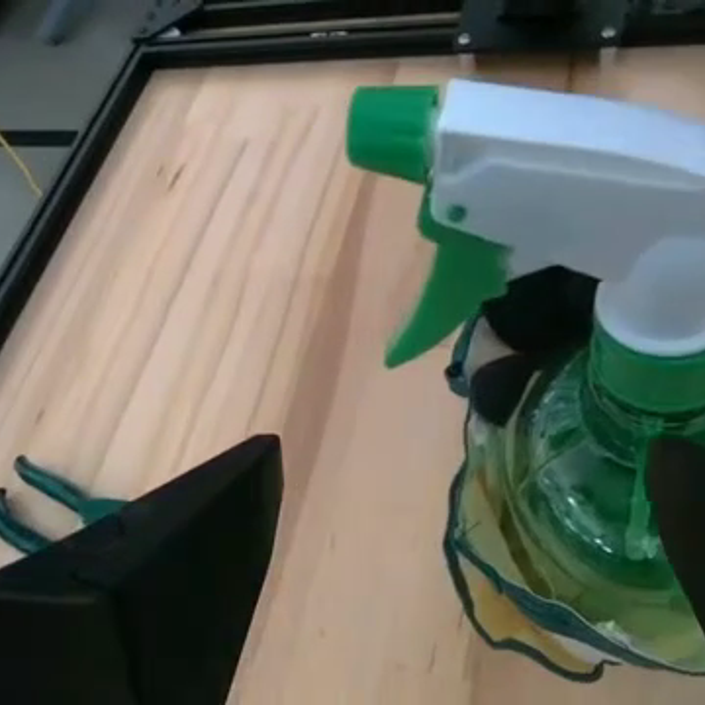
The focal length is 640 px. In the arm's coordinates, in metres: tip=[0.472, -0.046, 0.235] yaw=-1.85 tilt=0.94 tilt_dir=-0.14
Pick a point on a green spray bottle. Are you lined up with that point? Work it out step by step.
Green spray bottle: pixel (643, 400)
Spot straight below the gripper: (511, 600)
Error right in the picture ≈ 0.039 m
Error up in the picture ≈ 0.033 m
Picture right, in the arm's axes = (cos(yaw), sin(yaw)) = (cos(-1.85), sin(-1.85)) = (-0.276, -0.961)
Picture up, in the arm's axes = (-sin(yaw), cos(yaw)) = (0.961, -0.276)
Move = error right * picture right + error up * picture up = 0.039 * (-0.276, -0.961) + 0.033 * (0.961, -0.276) = (0.021, -0.047) m
Goal = tip + move = (0.472, -0.046) + (0.021, -0.047) = (0.493, -0.093) m
Distance to move = sqrt(0.021^2 + (-0.047)^2) = 0.051 m
Lined up (within 0.02 m)? 0.051 >= 0.02, so no
